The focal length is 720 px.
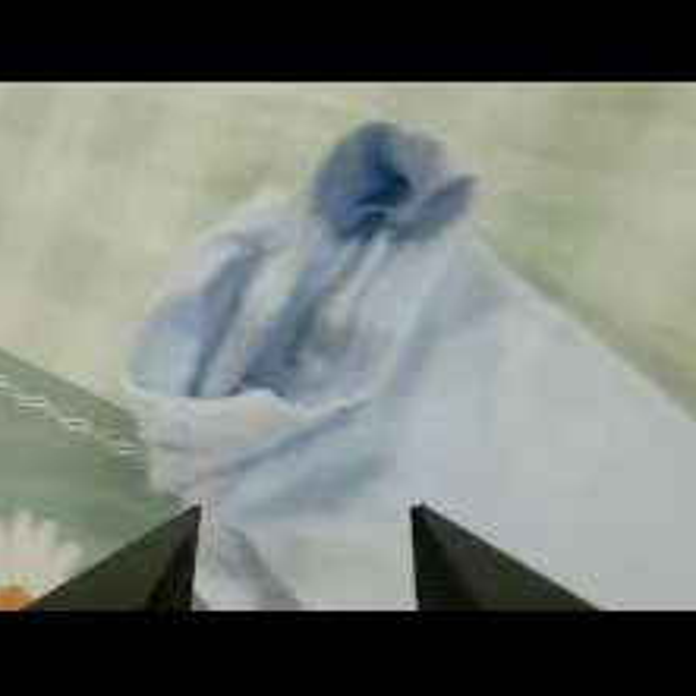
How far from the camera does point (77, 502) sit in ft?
1.210

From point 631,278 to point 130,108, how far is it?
261 millimetres

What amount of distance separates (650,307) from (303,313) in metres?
0.141

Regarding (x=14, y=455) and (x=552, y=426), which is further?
(x=14, y=455)

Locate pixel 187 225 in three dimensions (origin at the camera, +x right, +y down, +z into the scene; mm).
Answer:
(-80, -62, 361)

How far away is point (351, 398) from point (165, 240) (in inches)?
5.19

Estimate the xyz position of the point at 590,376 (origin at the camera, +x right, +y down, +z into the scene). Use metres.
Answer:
(0.094, 0.011, 0.287)

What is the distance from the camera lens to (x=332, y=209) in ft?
1.065

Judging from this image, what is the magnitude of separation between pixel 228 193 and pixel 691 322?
21.1 centimetres

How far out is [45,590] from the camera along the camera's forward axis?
0.371m

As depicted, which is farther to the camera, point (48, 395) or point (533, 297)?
point (48, 395)

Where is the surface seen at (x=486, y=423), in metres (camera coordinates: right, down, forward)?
(0.057, 0.031, 0.299)

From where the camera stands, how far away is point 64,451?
0.375 m

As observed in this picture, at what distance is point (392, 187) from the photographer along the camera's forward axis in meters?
0.321

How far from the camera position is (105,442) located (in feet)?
1.199

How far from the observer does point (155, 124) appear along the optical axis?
37.4 cm

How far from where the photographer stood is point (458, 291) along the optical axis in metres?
0.307

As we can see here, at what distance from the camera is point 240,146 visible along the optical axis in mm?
354

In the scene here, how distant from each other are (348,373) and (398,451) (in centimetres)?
4.1

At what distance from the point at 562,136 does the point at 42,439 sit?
11.63 inches
